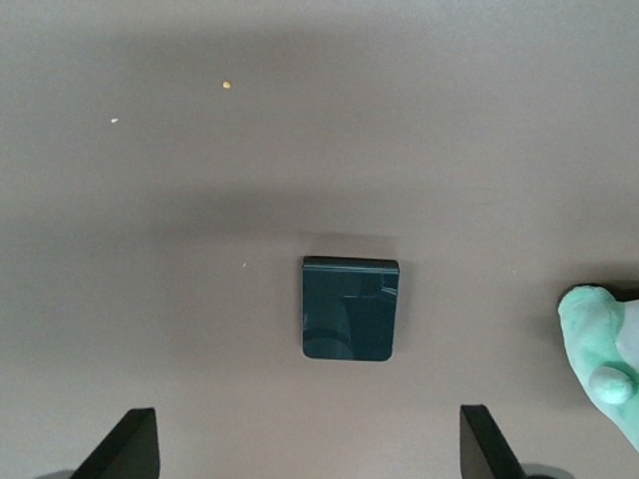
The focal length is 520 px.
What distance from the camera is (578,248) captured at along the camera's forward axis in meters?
0.36

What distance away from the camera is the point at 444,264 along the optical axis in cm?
37.9

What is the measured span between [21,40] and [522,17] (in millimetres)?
321

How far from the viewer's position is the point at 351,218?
371 mm

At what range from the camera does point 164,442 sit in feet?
1.57

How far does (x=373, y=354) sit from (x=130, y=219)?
21.3 cm

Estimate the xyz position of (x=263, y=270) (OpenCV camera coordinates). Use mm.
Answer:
(-42, 23, 395)

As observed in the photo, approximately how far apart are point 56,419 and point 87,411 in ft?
0.11

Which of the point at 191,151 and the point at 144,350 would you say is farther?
the point at 144,350

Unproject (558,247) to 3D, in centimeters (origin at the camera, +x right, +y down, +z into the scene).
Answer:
(17.3, 0.6, 36.4)

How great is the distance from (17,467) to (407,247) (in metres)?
0.43

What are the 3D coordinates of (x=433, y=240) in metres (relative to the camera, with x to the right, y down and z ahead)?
(0.083, 0.001, 0.372)

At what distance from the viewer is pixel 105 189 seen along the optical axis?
0.38 m

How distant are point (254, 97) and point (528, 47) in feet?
0.58

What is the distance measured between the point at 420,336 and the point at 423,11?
0.784 ft

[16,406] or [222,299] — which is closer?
[222,299]

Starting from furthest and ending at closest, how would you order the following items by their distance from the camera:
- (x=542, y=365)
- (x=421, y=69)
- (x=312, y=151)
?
(x=542, y=365), (x=312, y=151), (x=421, y=69)

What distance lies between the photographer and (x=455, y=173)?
34.9 centimetres

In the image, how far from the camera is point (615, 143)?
330 millimetres

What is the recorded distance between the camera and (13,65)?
34.8 centimetres

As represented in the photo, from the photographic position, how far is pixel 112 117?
1.169 ft

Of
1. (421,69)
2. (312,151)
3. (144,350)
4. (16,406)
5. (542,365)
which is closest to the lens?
(421,69)
